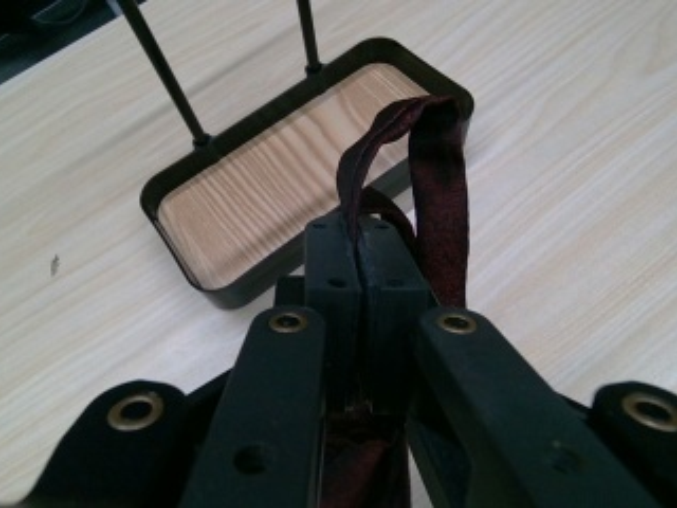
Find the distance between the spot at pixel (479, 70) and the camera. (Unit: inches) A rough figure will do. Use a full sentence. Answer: In this image, the depth of the spot at pixel (479, 70) is roughly 13 inches.
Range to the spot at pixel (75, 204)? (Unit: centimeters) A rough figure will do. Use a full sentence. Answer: The depth of the spot at pixel (75, 204) is 32 centimeters.
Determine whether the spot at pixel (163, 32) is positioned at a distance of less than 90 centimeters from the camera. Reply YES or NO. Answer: YES.
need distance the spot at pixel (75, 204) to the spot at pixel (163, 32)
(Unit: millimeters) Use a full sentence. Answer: The segment joining the spot at pixel (75, 204) and the spot at pixel (163, 32) has a length of 180 millimeters.
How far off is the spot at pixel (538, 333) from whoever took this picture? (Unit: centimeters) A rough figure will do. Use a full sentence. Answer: Measured from the camera, the spot at pixel (538, 333) is 24 centimeters away.
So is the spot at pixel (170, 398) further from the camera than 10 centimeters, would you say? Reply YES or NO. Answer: NO.
